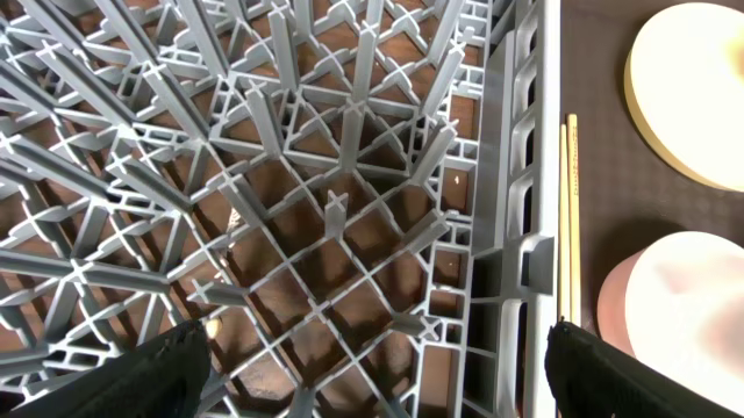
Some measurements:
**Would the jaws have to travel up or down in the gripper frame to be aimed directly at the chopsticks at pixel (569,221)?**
You'd move down.

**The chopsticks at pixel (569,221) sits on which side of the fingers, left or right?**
From what I can see, right.

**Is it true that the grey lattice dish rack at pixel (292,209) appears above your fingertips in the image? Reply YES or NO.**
YES.

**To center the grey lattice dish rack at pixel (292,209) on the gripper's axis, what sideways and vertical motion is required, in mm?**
Go 60mm left and 50mm down.

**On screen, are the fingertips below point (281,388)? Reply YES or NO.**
NO.

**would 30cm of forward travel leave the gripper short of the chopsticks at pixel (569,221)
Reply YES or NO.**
NO.

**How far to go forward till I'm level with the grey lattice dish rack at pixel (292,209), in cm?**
The grey lattice dish rack at pixel (292,209): 17.7cm.

